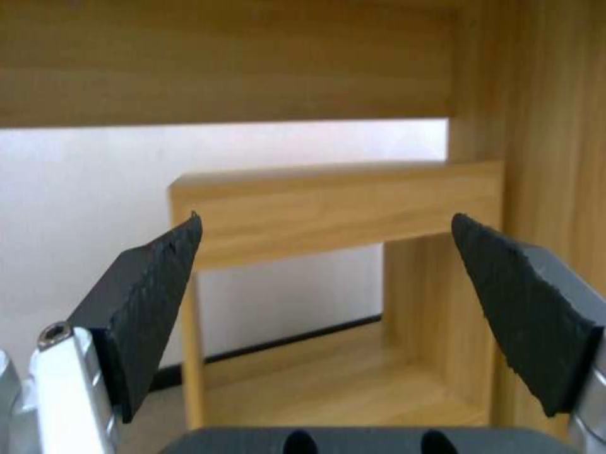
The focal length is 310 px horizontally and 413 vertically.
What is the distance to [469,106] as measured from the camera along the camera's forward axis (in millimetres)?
643

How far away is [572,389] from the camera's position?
0.074 m

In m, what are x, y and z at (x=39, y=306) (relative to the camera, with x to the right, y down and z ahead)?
(-0.685, 0.152, 0.778)

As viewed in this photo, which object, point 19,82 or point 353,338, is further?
point 353,338

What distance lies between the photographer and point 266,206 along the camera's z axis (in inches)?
16.25

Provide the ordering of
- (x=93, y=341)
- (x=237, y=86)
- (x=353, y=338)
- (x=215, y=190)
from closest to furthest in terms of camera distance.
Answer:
(x=93, y=341), (x=215, y=190), (x=237, y=86), (x=353, y=338)

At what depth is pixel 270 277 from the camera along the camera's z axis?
0.906 metres

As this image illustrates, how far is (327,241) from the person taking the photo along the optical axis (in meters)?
0.441

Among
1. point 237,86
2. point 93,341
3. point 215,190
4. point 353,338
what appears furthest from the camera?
point 353,338

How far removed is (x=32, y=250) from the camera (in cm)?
75.7

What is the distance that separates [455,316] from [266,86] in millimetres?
496

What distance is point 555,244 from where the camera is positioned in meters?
0.504

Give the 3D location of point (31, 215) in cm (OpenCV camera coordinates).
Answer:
(-67.7, -2.4, 74.5)

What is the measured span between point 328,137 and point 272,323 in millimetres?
454

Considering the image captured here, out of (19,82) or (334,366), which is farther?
(334,366)

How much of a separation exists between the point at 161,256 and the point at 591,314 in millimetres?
112

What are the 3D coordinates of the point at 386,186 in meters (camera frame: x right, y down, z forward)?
(0.120, -0.047, 0.456)

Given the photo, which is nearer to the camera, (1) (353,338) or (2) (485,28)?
(2) (485,28)

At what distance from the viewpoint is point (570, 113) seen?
1.551ft

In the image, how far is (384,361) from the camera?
73.5cm

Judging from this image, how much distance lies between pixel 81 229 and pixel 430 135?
3.445 ft

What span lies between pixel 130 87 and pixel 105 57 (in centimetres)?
4.8

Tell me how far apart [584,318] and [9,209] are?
102.4cm
